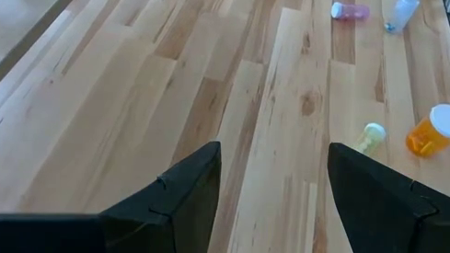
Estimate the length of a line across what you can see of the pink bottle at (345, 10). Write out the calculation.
Physical span ≈ 6.6 cm
Opposite edges: (331, 10), (368, 10)
Apparent span = 368 − 331 = 37 px
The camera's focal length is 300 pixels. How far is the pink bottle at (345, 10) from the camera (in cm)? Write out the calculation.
Depth = focal length × physical span / apparent span = 300 × 6.6 / 37 = 53.5 cm
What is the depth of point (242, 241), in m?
0.308
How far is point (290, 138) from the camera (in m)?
0.382
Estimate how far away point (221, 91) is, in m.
0.409
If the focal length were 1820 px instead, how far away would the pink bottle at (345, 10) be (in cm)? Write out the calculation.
Depth = focal length × physical span / apparent span = 1820 × 6.6 / 37 = 324.6 cm
